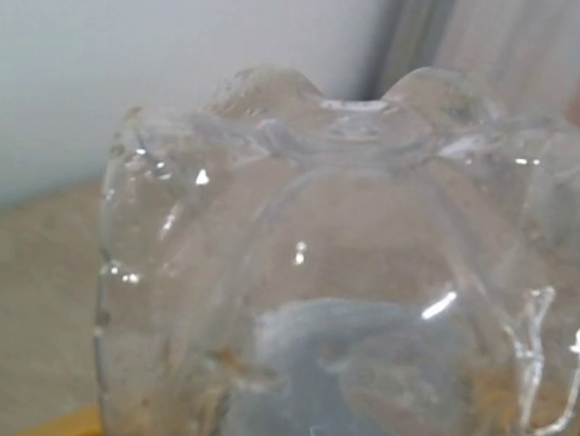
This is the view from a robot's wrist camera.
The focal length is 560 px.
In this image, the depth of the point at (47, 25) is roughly 50.6cm.
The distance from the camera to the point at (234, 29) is 65.0cm.
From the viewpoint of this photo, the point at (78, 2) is 50.9cm away.
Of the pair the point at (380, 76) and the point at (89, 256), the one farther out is the point at (380, 76).
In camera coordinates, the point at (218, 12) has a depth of 61.9cm.
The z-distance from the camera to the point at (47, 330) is 49.6cm.
